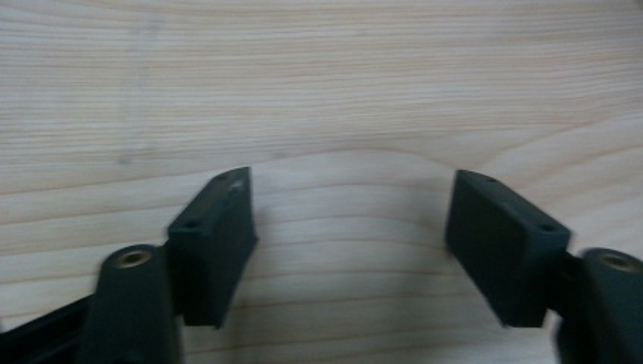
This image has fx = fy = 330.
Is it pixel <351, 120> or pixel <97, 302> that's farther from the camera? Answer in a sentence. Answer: In this photo, of pixel <351, 120> and pixel <97, 302>, the more distant one is pixel <351, 120>.
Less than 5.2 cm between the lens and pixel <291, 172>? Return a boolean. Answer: False
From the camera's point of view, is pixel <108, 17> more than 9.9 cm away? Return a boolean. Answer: True
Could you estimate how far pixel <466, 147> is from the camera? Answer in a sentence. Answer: The camera depth at pixel <466, 147> is 12.1 cm.
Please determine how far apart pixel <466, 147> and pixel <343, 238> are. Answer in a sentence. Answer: The actual distance between pixel <466, 147> and pixel <343, 238> is close to 5.7 cm.
